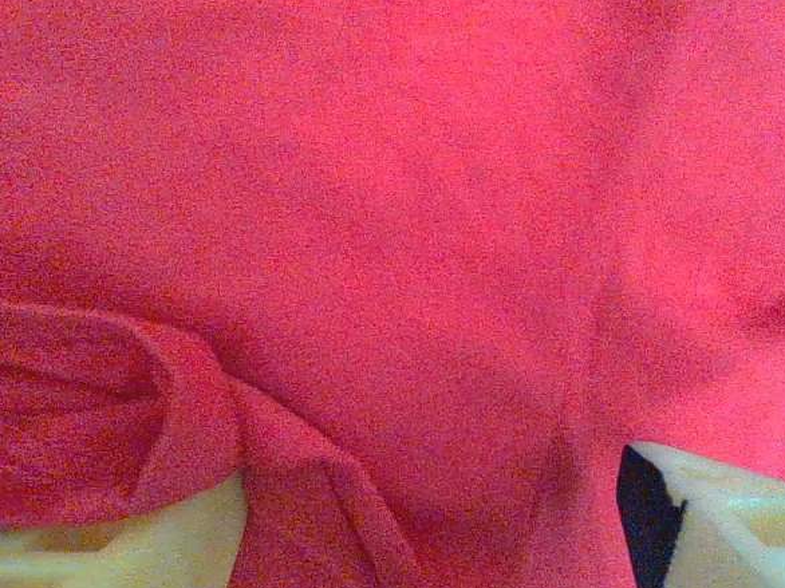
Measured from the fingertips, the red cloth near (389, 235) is 4.3cm away.
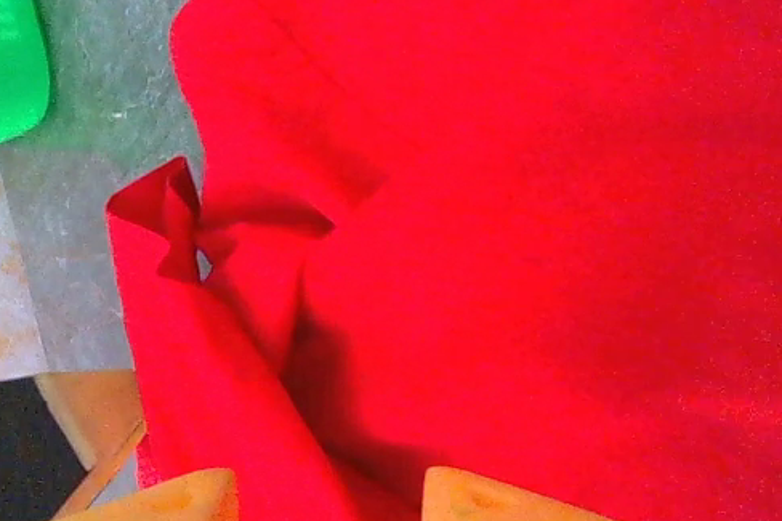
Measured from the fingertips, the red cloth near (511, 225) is 6.0cm away.
